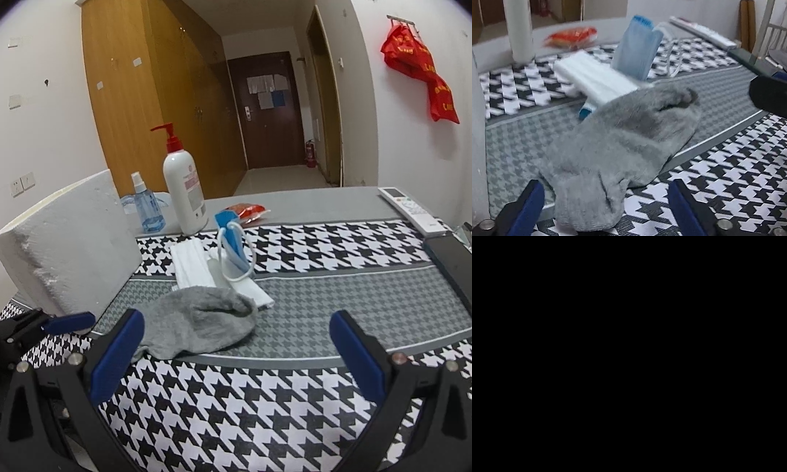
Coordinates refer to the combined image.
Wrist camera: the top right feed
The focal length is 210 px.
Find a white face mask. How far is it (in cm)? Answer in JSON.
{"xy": [594, 76], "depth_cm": 19.7}
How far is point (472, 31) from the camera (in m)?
2.095
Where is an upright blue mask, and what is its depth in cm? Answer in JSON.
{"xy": [636, 49], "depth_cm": 20.7}
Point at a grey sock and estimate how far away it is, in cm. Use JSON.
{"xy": [618, 145], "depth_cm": 17.6}
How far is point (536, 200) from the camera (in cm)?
9.8
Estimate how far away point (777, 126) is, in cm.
21.2
